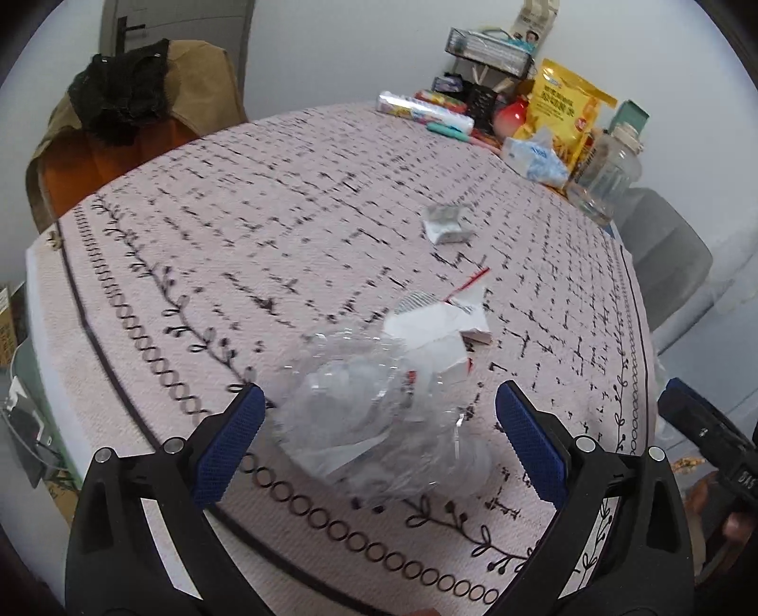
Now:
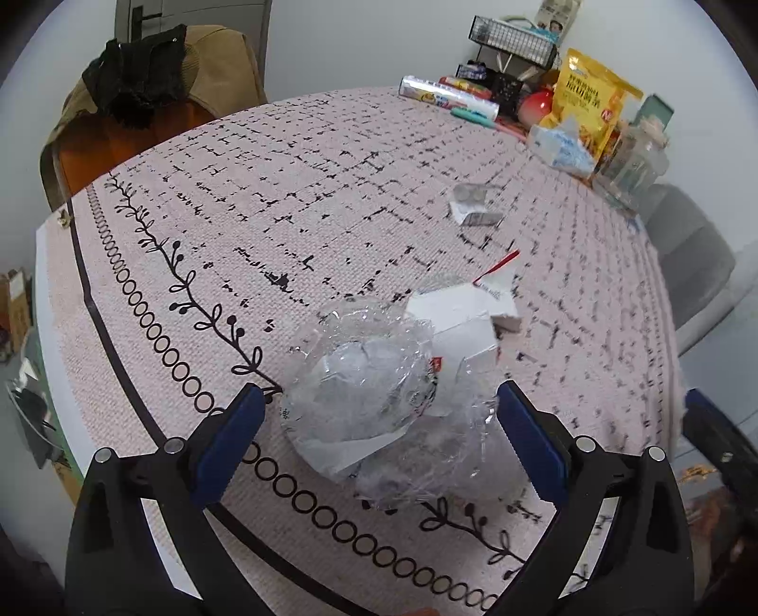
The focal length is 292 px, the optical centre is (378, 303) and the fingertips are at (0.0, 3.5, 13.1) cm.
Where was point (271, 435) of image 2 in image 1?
[267, 447]
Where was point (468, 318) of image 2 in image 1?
[440, 335]
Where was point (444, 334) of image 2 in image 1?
[418, 351]
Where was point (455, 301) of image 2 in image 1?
[427, 320]
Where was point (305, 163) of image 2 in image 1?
[285, 186]
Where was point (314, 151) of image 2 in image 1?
[293, 174]
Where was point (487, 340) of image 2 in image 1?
[458, 354]
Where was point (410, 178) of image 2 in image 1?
[386, 198]
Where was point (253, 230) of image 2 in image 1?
[239, 255]
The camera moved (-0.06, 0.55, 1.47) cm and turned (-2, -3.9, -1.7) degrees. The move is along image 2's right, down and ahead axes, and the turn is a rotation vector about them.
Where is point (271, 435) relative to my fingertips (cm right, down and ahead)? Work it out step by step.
Same point in image 1: (267, 447)
Lens distortion: too large to triangulate
Depth by eye ≈ 11.4 cm
Right of the camera ≈ -4.7 cm
Down from the camera ≈ 5.9 cm
From the fingertips = (right, down, depth) - fingertips = (-4.7, 5.9, 11.4) - (0.0, 3.5, 13.1) = (-4.7, 2.4, -1.7) cm
Would closing now pinch that exact spot? no
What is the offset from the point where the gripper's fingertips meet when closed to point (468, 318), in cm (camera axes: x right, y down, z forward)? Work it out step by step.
Same point in image 1: (440, 335)
Lens distortion: small
With the camera's turn undone = (440, 335) rotated by (2, 3.9, 1.7) degrees = (460, 327)
Shift in y = 327 - 318 = 9 px, too small to triangulate
Depth by eye ≈ 13.8 cm
Right of the camera = (x - centre x) * depth / focal length = (468 - 378) * 13.8 / 292 = 4.3 cm
Down from the camera = (y - centre y) * depth / focal length = (318 - 303) * 13.8 / 292 = 0.7 cm
From the fingertips = (right, down, depth) - fingertips = (4.3, 0.7, 13.8) - (0.0, 3.5, 13.1) = (4.3, -2.8, 0.7) cm
Would closing now pinch that exact spot? no
